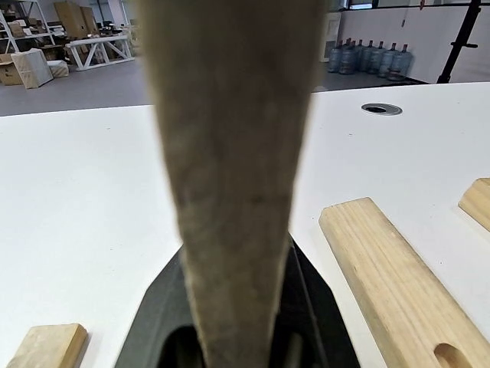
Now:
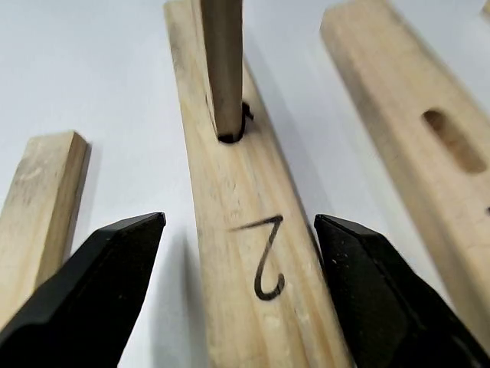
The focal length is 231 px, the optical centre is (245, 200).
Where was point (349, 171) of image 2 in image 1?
out of view
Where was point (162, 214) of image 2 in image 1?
out of view
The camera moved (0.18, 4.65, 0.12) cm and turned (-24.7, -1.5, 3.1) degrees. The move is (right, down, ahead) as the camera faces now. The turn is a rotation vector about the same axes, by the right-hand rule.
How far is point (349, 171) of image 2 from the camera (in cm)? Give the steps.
In image 1: out of view, so can't triangulate
Depth by eye ≈ 11.4 cm
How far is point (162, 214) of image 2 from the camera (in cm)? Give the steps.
In image 1: out of view, so can't triangulate
Depth by eye ≈ 9.2 cm
